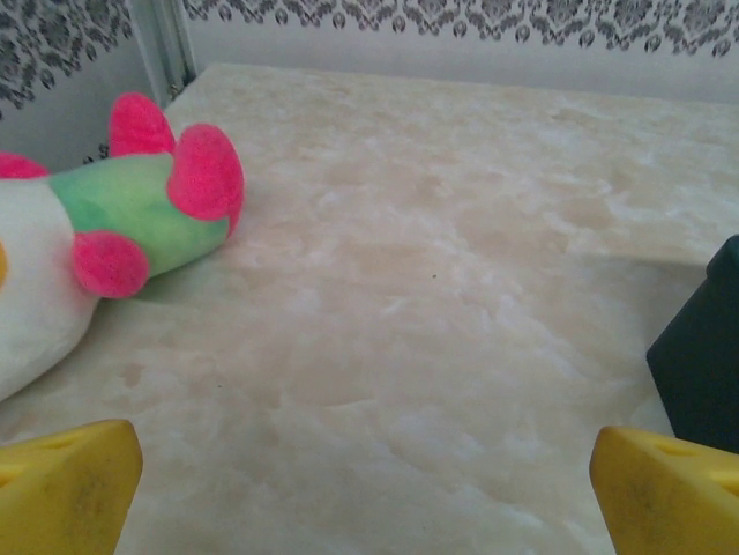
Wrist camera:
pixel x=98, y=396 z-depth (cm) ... 21.1
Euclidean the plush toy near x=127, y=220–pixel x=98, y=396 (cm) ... 8.3
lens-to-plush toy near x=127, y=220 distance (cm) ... 21.4
